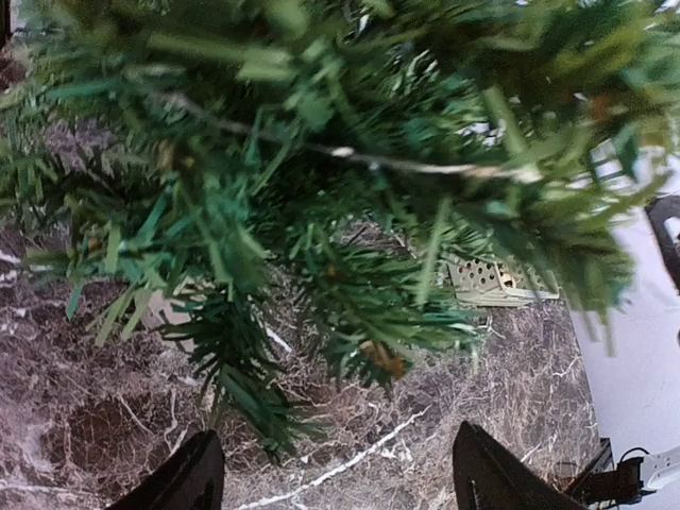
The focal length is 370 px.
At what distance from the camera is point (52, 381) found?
20.6cm

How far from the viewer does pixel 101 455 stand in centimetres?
20.3

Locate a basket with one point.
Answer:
(499, 281)

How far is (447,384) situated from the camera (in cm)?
41.9

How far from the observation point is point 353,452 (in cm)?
31.5

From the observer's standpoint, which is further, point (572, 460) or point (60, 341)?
point (572, 460)

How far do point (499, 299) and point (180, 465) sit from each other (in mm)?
524

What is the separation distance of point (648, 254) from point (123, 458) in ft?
3.31

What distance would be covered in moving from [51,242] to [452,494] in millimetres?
488

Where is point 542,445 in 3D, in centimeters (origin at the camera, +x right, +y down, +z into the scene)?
(35.0, 31.2, 47.6)

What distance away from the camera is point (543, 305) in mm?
659

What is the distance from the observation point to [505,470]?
65 millimetres

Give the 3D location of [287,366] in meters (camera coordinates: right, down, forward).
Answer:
(-0.039, 0.100, 0.322)

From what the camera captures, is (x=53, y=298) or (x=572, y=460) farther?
(x=572, y=460)

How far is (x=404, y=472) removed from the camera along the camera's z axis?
332mm

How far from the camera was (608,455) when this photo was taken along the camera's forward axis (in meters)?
0.61

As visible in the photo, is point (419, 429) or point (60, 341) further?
point (419, 429)

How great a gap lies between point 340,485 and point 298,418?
7.8 cm

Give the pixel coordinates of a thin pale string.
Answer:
[457, 169]
